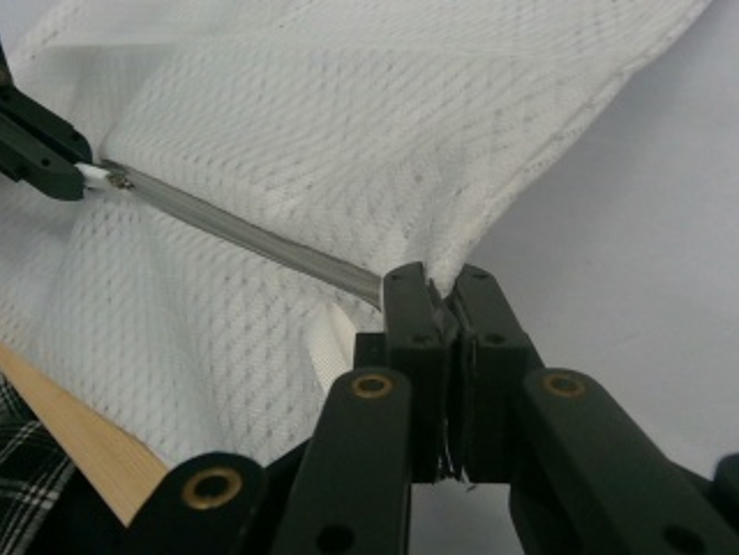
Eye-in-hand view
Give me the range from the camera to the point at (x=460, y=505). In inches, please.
About 5.4 in
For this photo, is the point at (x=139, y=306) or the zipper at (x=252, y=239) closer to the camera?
The zipper at (x=252, y=239)
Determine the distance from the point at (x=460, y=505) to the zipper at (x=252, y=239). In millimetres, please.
About 111 mm
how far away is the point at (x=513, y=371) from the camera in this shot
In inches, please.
About 3.0 in
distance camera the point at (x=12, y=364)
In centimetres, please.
About 24.4 cm
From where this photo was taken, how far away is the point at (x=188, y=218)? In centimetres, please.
About 20.9 cm
